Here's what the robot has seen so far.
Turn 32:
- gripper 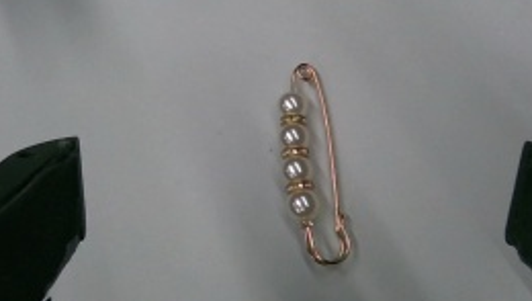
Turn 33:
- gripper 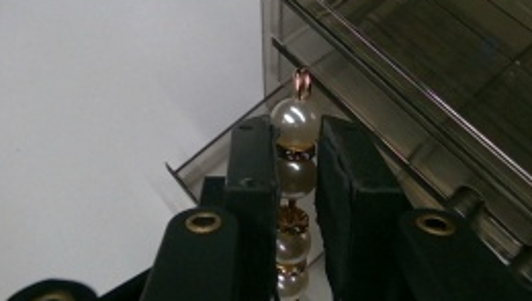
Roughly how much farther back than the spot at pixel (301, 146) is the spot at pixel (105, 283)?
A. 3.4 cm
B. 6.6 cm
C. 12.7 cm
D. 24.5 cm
C.
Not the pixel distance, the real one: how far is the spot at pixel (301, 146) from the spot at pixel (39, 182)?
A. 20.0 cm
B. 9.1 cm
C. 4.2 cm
A.
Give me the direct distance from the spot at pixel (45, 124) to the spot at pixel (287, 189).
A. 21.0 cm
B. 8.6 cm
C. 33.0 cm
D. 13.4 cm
A.
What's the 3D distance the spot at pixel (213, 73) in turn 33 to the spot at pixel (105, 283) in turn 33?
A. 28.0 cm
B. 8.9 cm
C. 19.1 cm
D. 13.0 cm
D.
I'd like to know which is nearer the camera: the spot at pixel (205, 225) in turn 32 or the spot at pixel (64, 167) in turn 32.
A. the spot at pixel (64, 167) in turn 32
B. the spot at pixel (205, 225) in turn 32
A.
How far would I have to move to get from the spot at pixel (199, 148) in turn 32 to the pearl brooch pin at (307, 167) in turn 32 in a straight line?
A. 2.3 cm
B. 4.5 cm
B.
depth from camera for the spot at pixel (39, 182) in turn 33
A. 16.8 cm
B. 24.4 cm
B.
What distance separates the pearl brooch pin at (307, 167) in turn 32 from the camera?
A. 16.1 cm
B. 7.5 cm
A.
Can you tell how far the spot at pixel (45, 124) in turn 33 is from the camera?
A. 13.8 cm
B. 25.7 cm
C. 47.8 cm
B.
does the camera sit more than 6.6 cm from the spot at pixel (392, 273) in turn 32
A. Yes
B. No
A.
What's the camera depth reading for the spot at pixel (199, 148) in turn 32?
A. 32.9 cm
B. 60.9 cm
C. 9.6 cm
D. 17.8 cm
D.
